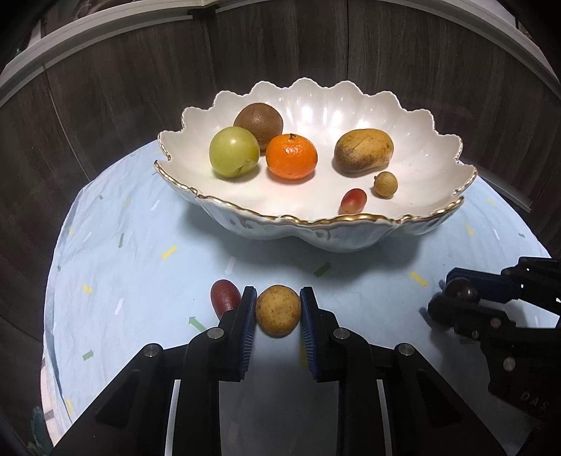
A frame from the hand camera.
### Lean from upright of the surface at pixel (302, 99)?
42 degrees.

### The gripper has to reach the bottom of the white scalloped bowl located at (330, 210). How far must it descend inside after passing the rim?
0.060 m.

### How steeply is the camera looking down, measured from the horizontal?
49 degrees.

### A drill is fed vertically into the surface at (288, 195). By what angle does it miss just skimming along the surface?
89 degrees.

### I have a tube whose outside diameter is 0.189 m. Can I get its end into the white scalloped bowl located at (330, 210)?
Yes.

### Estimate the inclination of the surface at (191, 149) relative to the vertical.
35 degrees.

